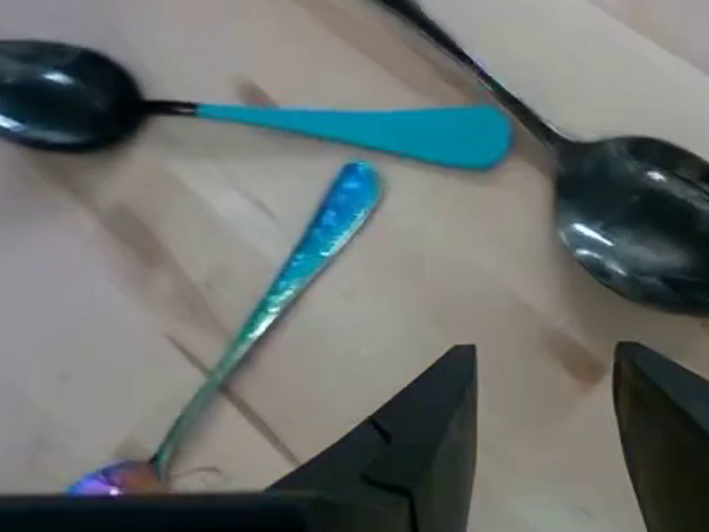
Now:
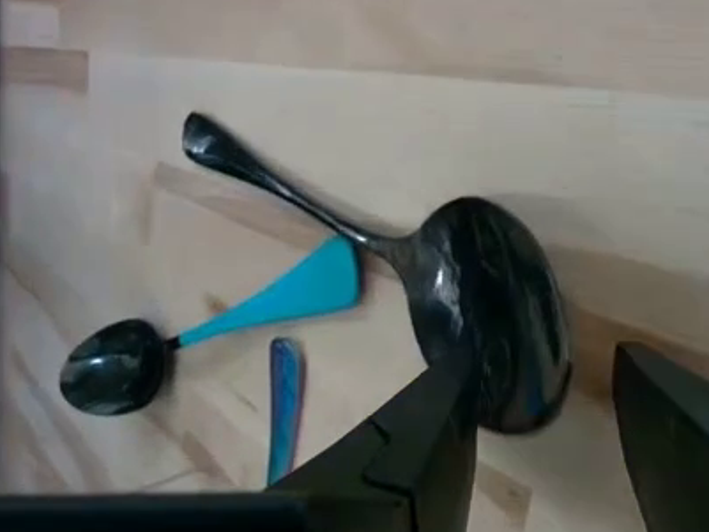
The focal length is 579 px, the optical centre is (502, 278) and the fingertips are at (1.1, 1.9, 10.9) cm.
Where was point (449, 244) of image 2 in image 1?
[659, 174]
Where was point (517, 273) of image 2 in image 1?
out of view
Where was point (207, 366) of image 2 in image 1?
[206, 149]
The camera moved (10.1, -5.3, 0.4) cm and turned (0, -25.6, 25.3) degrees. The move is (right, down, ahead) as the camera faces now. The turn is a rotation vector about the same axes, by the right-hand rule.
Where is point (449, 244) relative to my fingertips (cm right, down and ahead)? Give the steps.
Match in image 1: (659, 174)
Lens distortion: small
Without the rotation = (659, 174) rotated by (0, 25.6, -25.3) degrees = (906, 13)
Disparity in x = 906 − 449 = 457 px
Pixels from centre = 906 − 502 = 404 px
Depth = (focal length × move right − pixels from centre × move ahead) / disparity = (579 × 10.1 − 404 × 0.4) / 457 = (5847.9 − 161.6) / 457 = 5686.3 / 457 = 12.4 cm
Right of the camera = (x − centre x) × depth / focal length = (449 − 502) × 12.4 / 579 = -1.1 cm
Down from the camera = (y − centre y) × depth / focal length = (244 − 278) × 12.4 / 579 = -0.7 cm
Offset = (right, down, depth) − fingertips = (-1.1, -0.7, 12.4) − (1.1, 1.9, 10.9) = (-2.2, -2.6, 1.5) cm
Would the fingertips close on that exact spot? no
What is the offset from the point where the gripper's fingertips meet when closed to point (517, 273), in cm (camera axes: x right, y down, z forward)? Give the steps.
Match in image 1: out of view, so can't triangulate
Depth ≈ 11.9 cm
Right of the camera = (x − centre x) × depth / focal length = (517 − 502) × 11.9 / 579 = 0.3 cm
Down from the camera = (y − centre y) × depth / focal length = (273 − 278) × 11.9 / 579 = -0.1 cm
Offset = (right, down, depth) − fingertips = (0.3, -0.1, 11.9) − (1.1, 1.9, 10.9) = (-0.8, -2.0, 1.0) cm
Would the fingertips close on that exact spot? no
